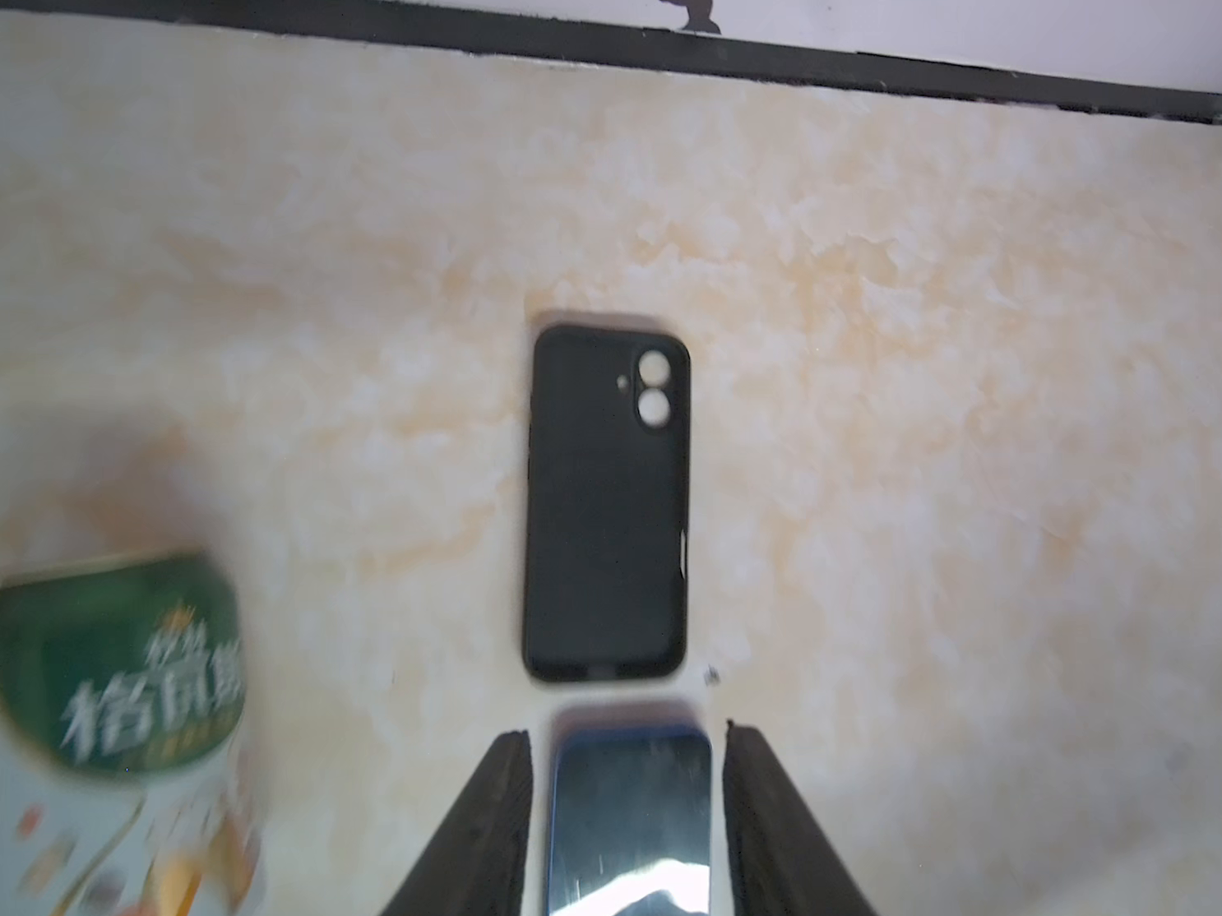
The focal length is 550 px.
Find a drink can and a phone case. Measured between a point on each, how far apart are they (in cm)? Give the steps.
Drink can: at (107, 729), depth ≈ 14.6 cm
Phone case: at (604, 503), depth ≈ 25.7 cm
Difference across the image ≈ 13.6 cm
Depth difference = 25.7 - 14.6 = 11.1 cm
Straight-line distance = √(difference across the image² + depth difference²) = √(13.6² + 11.1²) = 17.6 cm
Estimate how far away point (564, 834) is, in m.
0.231
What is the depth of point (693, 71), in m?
0.322
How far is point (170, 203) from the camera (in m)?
0.223
